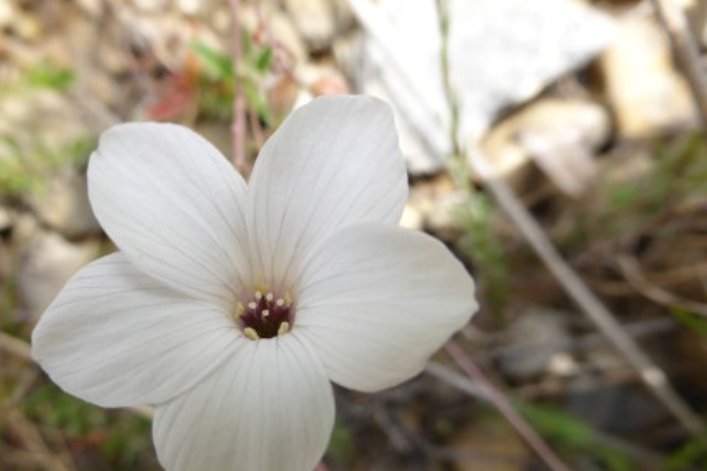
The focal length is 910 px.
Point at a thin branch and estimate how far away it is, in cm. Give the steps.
Position in the image: (587, 299)
Endpoints: (470, 156), (696, 433)
Span in pixels = √((696 - 470)² + (433 - 156)²) = 357 px
Physical span ≈ 4.2 cm
Depth = focal length · physical span / span in pixels = 910 · 4.2 / 357 = 10.7 cm
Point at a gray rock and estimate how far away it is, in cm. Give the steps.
Position in the image: (533, 343)
Endpoints: (506, 373), (560, 314)
Span in pixels = √((560 - 506)² + (373 - 314)²) = 80 px
Physical span ≈ 1.0 cm
Depth = focal length · physical span / span in pixels = 910 · 1.0 / 80 = 11.4 cm
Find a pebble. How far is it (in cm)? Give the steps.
Position in the image: (550, 134)
Endpoints: (486, 156), (612, 124)
Span in pixels = √((612 - 486)² + (156 - 124)²) = 130 px
Physical span ≈ 1.7 cm
Depth = focal length · physical span / span in pixels = 910 · 1.7 / 130 = 11.9 cm
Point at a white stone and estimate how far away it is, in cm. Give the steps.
Position in the image: (646, 82)
Endpoints: (627, 17), (660, 133)
Span in pixels = √((660 - 627)² + (133 - 17)²) = 121 px
Physical span ≈ 1.5 cm
Depth = focal length · physical span / span in pixels = 910 · 1.5 / 121 = 11.3 cm
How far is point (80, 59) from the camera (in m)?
0.133
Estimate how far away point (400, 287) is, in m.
0.069
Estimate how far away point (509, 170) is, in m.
0.117
